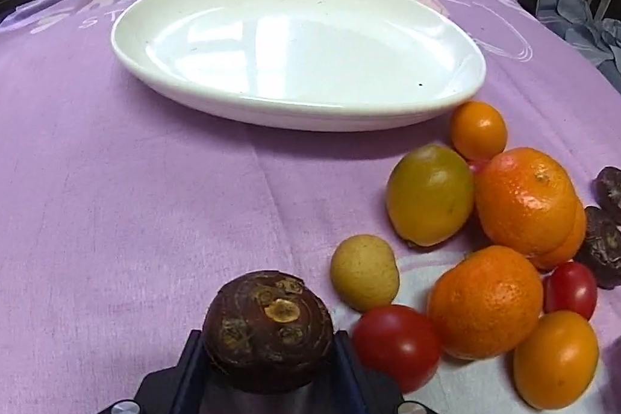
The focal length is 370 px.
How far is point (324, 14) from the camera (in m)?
0.273
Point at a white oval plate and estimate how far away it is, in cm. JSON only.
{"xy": [308, 51], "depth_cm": 23.2}
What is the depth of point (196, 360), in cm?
10.3
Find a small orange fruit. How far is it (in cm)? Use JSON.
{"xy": [555, 364], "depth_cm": 9.6}
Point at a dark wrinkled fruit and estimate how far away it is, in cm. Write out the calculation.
Pixel: (267, 331)
Opposite edges: (203, 332), (332, 332)
Size in the image = 332 − 203 = 129 px
Physical size ≈ 3.9 cm
Distance = focal length × physical size ÷ size in the image = 370 × 3.9 ÷ 129 = 11.2 cm
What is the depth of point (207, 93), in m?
0.149
